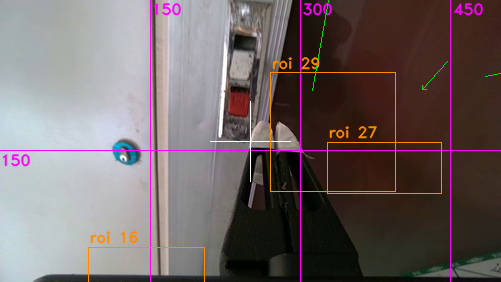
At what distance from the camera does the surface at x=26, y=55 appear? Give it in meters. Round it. About 0.27 metres from the camera.
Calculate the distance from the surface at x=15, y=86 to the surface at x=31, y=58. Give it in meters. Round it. About 0.05 metres.
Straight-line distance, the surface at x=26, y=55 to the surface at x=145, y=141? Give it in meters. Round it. Looks like 0.15 metres.
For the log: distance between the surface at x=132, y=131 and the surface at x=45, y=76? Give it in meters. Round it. Best guess: 0.11 metres.
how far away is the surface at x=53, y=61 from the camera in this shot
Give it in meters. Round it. Close to 0.27 metres.
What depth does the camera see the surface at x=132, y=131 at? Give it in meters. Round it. Approximately 0.29 metres.
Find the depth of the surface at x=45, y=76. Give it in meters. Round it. I'd estimate 0.28 metres.
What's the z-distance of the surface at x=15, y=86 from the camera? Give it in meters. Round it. About 0.29 metres from the camera.
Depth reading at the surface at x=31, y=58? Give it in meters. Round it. 0.27 metres from the camera.
